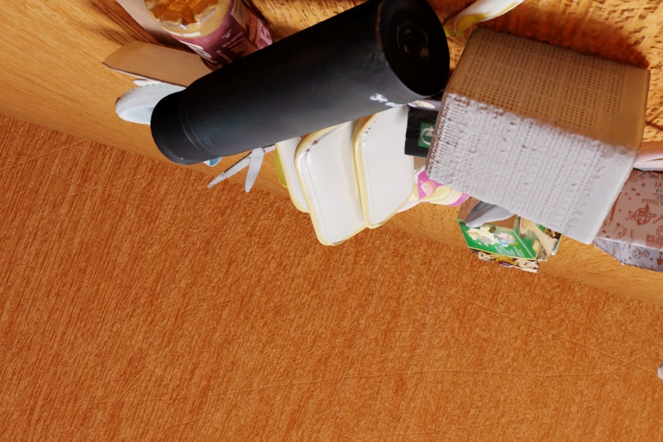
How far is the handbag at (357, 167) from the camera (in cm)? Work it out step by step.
Opposite edges: (280, 166), (437, 113)
Physical size parallel to the image plane ≈ 14.9 cm
Apparent size = √((437 − 280)² + (166 − 113)²) = 166 px
Focal length ≈ 760 px
Depth = focal length × physical size ÷ apparent size = 760 × 14.9 ÷ 166 = 68.2 cm
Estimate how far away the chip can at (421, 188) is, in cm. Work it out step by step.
Opposite edges: (275, 170), (467, 195)
Physical size parallel to the image plane ≈ 20.2 cm
Apparent size = √((467 − 275)² + (195 − 170)²) = 194 px
Depth = focal length × physical size ÷ apparent size = 760 × 20.2 ÷ 194 = 79.1 cm
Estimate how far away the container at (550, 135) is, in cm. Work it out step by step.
Opposite edges: (445, 91), (634, 162)
Physical size parallel to the image plane ≈ 12.8 cm
Apparent size = √((634 − 445)² + (162 − 91)²) = 202 px
Depth = focal length × physical size ÷ apparent size = 760 × 12.8 ÷ 202 = 48.2 cm
